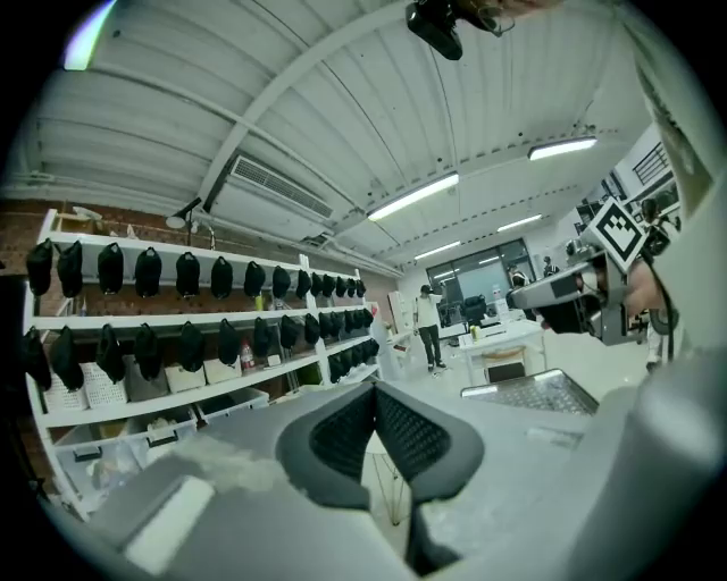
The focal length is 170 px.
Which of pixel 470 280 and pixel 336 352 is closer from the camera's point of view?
pixel 336 352

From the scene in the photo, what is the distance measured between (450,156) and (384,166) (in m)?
0.852

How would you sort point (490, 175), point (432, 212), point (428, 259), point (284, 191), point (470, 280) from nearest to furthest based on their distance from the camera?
1. point (284, 191)
2. point (490, 175)
3. point (432, 212)
4. point (470, 280)
5. point (428, 259)

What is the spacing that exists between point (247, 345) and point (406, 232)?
11.450 ft

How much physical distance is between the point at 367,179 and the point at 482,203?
244.4 cm

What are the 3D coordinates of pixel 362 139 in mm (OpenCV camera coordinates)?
(-66, -1546, 1307)

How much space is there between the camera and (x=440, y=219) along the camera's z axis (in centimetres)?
325.2

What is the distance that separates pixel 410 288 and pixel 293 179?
4.403 meters

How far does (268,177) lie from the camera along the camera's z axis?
1236 millimetres

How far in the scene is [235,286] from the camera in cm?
148.5

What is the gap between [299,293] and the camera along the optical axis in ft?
4.758

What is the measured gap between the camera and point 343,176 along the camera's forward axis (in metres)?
1.745

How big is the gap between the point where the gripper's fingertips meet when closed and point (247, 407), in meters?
1.143

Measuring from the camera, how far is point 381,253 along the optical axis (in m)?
4.438

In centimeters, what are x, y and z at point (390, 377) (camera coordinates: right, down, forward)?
(32.5, 126.6, 258.3)

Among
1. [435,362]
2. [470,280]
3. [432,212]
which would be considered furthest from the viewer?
[470,280]

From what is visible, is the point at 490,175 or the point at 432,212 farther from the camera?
the point at 432,212

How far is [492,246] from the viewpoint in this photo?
4.118 m

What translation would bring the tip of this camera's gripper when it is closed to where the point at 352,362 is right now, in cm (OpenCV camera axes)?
(-19.7, 66.6, 172.6)

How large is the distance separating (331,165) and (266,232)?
1109 millimetres

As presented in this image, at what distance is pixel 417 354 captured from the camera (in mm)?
4097

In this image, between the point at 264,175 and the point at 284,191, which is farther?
the point at 284,191

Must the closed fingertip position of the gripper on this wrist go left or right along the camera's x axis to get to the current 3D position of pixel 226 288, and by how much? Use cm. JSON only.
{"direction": "left", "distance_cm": 92.1}

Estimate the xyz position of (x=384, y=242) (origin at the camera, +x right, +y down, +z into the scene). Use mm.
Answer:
(342, -1292, 3837)

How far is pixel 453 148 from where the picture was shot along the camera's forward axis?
149.5 centimetres

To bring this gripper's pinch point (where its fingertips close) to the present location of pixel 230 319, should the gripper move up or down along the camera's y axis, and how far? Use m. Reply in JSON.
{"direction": "down", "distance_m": 0.080}

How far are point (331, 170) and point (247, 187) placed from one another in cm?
89.7
